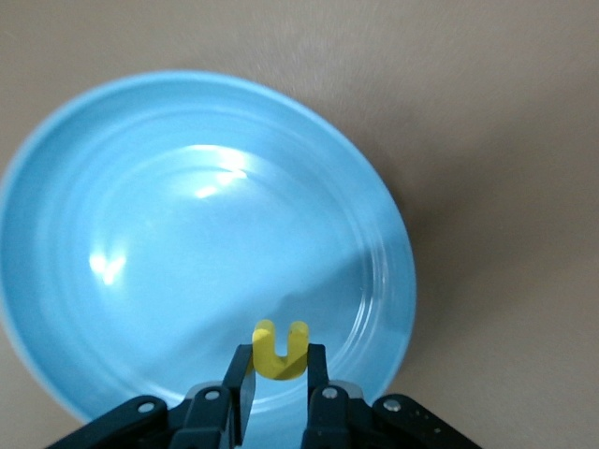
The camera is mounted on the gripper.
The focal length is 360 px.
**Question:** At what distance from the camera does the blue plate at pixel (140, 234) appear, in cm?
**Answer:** From the viewpoint of this photo, the blue plate at pixel (140, 234) is 17.8 cm away.

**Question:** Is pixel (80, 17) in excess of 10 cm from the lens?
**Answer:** Yes.

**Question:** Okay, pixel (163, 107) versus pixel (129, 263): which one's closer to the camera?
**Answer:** Comparing pixel (163, 107) with pixel (129, 263), the nearer to the camera is pixel (163, 107).

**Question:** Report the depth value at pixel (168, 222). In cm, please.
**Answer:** The z-distance from the camera to pixel (168, 222) is 17.6 cm.

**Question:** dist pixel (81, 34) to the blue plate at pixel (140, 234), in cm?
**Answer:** Measured in 3D, the distance from pixel (81, 34) to the blue plate at pixel (140, 234) is 9.4 cm.

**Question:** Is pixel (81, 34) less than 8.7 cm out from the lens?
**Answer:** No.

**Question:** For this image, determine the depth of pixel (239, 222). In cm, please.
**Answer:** Seen from the camera, pixel (239, 222) lies at a depth of 17.3 cm.

